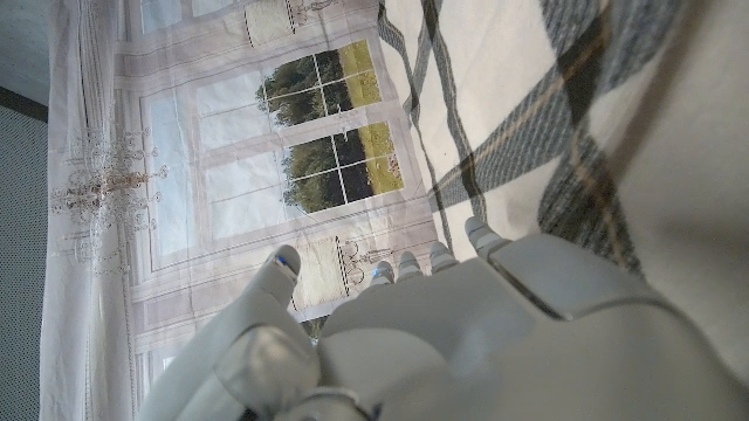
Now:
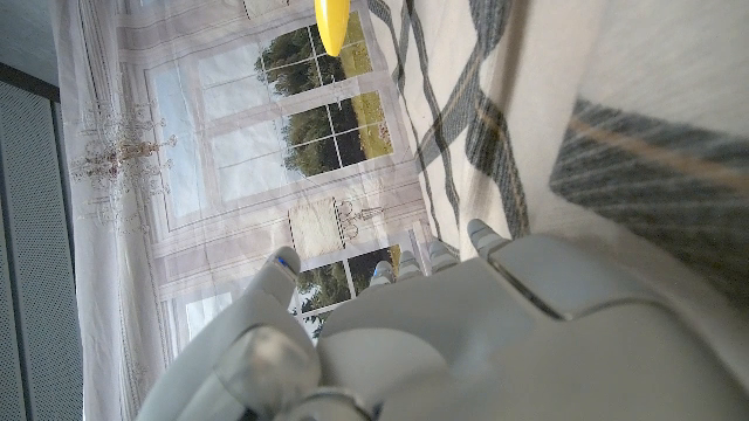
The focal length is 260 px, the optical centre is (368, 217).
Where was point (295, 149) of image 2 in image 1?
[296, 182]
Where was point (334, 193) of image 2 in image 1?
[337, 232]
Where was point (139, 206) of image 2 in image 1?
[121, 243]
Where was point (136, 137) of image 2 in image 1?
[124, 167]
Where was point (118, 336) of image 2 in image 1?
[82, 396]
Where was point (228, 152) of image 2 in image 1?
[223, 185]
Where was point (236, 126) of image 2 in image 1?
[233, 158]
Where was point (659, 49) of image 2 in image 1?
out of view
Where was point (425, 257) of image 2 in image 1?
hidden
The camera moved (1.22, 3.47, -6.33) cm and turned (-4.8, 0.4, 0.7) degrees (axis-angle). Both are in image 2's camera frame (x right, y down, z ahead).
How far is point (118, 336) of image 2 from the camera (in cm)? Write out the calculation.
Match in image 1: (82, 396)
Lens distortion: small, but non-square pixels can throw off triangulation
Estimated depth ≈ 58.5 cm
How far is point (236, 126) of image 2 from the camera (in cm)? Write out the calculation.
Match in image 1: (233, 158)
Lens distortion: small, but non-square pixels can throw off triangulation
Estimated depth ≈ 62.2 cm
